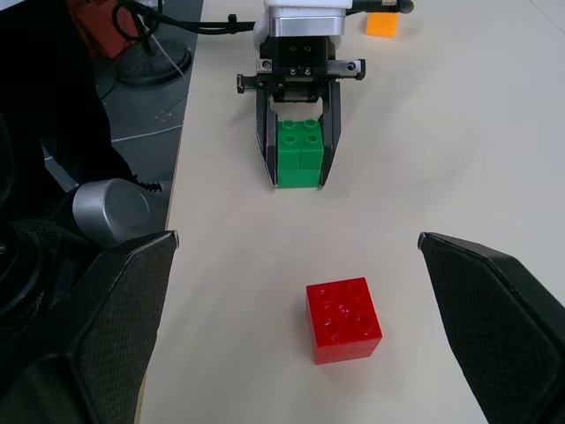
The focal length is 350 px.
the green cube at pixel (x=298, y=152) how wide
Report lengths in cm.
It's about 2.9 centimeters across.
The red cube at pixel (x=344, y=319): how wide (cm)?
My estimate is 3.0 centimeters.
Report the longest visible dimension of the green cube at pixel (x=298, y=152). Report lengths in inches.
That's around 1.8 inches.
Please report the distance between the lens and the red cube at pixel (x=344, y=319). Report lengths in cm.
Roughly 15.6 centimeters.
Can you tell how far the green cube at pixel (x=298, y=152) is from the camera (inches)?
Estimated at 8.7 inches.
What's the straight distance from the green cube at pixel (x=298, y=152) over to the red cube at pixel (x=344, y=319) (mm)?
109 millimeters
